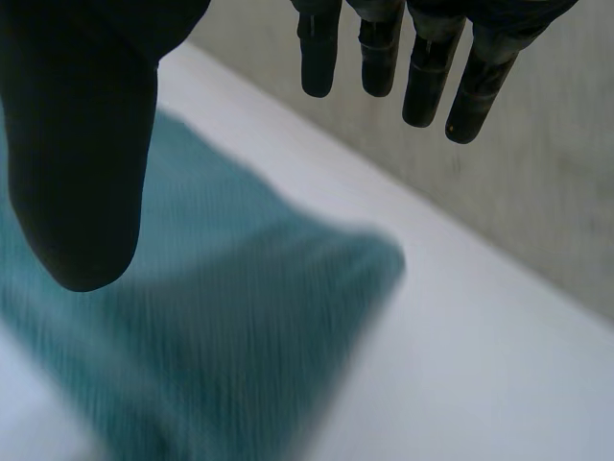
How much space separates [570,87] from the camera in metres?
0.504

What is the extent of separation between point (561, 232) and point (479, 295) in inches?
7.06

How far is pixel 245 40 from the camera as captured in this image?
730 mm

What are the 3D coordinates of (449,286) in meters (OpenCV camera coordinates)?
(0.186, 0.076, 0.482)

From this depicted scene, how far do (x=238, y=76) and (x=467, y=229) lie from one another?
1.677 feet

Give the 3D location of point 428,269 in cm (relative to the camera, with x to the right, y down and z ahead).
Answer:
(16.3, 5.5, 49.2)

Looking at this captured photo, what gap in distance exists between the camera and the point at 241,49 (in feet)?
2.421

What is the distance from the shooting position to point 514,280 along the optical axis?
54.5cm

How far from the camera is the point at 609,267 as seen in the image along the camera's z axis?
0.529m

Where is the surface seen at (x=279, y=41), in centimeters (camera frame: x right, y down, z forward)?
(-4.4, -34.3, 69.5)

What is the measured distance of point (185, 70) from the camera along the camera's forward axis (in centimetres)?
65.5

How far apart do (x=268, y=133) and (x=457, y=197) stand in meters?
0.318

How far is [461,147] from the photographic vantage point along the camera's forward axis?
586mm

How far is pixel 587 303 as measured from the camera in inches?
21.72

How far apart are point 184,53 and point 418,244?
0.562 m

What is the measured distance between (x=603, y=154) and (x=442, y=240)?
0.237m

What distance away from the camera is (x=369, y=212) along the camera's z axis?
53.9 cm

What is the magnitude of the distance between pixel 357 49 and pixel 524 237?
1.321ft
